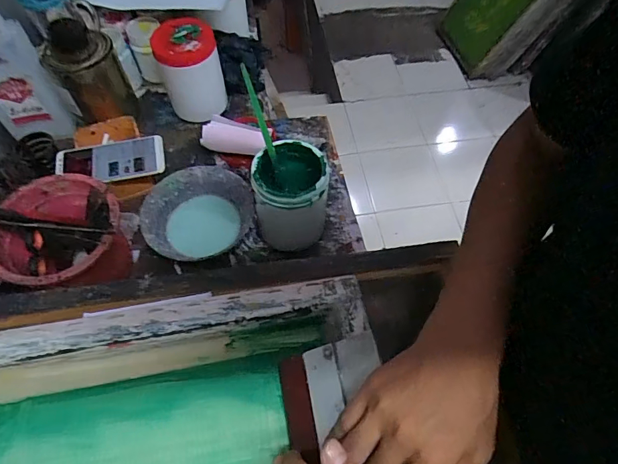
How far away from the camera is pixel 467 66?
74.50 inches

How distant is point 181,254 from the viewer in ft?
1.95

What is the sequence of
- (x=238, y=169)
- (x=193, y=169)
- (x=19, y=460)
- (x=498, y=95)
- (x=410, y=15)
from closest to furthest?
(x=19, y=460) → (x=193, y=169) → (x=238, y=169) → (x=498, y=95) → (x=410, y=15)

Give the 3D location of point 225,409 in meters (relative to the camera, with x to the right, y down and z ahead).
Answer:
(-0.075, 0.159, 0.374)

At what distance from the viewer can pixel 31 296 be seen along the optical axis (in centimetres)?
42.6

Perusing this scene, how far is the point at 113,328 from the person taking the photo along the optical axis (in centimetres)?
37.2

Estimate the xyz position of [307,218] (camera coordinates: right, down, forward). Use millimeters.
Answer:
(-2, -21, 658)

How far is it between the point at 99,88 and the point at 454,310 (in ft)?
2.17

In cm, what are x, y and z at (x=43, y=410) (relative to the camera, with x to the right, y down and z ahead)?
(-23.2, 15.6, 36.5)

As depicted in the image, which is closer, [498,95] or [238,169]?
[238,169]

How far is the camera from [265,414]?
37.5cm

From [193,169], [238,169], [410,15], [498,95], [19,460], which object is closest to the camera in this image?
[19,460]

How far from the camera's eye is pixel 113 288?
430mm

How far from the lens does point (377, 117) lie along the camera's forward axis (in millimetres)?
1839

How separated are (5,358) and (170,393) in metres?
0.14

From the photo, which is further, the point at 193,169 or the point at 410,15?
the point at 410,15

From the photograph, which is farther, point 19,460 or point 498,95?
point 498,95

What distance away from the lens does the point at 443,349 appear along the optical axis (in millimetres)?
308

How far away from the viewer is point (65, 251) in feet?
1.83

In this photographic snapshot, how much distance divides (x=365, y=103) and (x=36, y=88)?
1.45 metres

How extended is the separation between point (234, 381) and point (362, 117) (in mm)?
1624

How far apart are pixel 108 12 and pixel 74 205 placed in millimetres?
387

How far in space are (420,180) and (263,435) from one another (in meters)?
1.66
